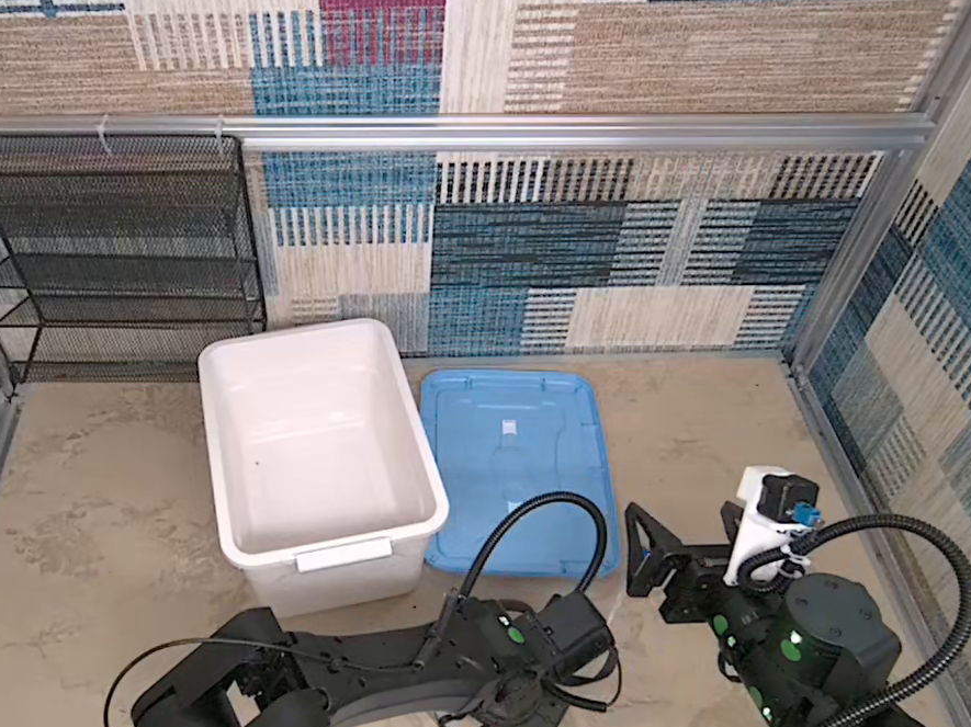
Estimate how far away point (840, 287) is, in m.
1.17
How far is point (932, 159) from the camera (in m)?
1.00
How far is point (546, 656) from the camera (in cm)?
69.4
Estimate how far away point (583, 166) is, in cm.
104.8
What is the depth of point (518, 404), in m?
1.19
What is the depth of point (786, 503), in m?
0.60
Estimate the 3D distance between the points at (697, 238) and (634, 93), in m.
0.25
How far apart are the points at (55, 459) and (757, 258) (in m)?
1.01
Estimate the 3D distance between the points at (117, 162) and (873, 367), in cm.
101.5
